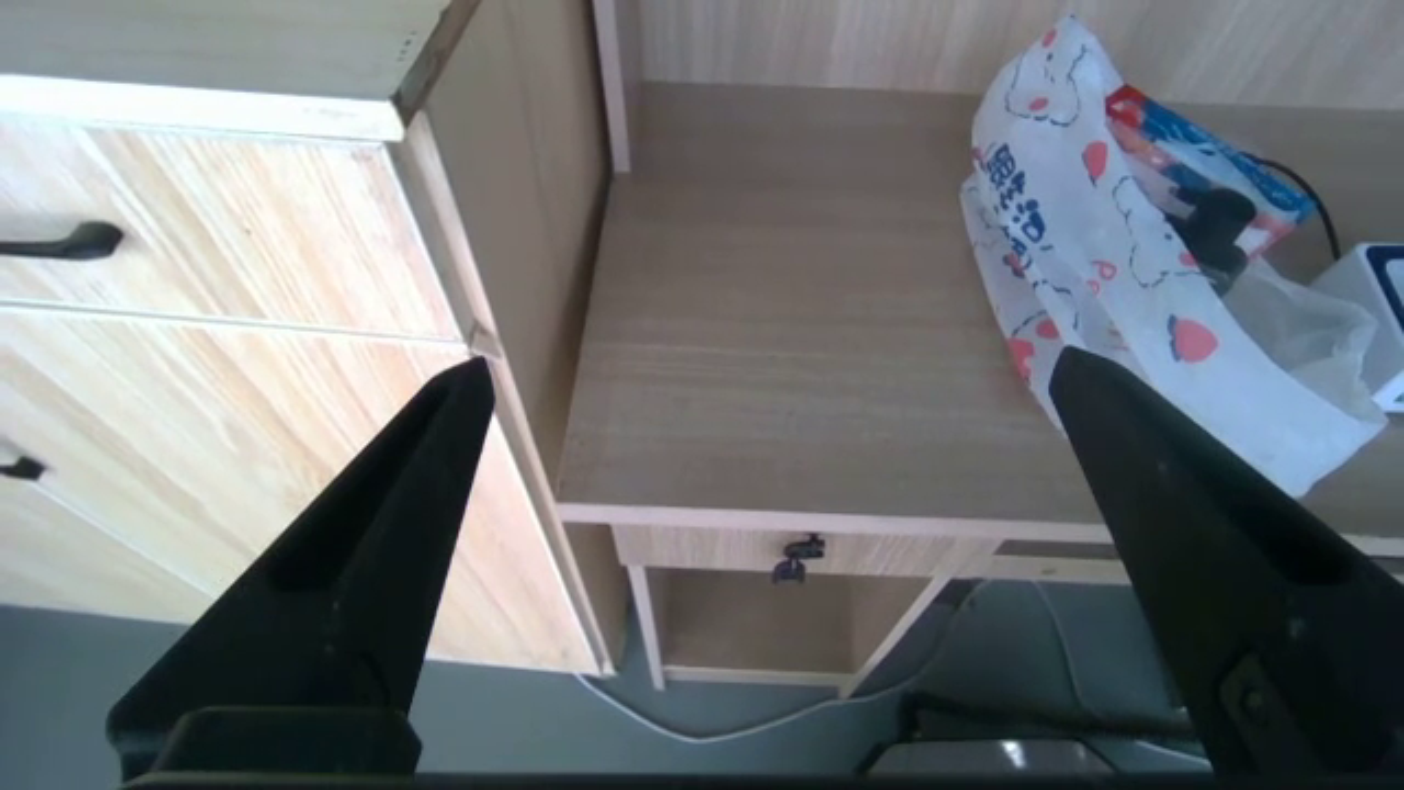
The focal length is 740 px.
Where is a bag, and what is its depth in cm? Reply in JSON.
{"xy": [1119, 242], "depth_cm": 44.2}
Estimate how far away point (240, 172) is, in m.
0.312
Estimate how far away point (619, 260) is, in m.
0.584
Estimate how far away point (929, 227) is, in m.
0.611
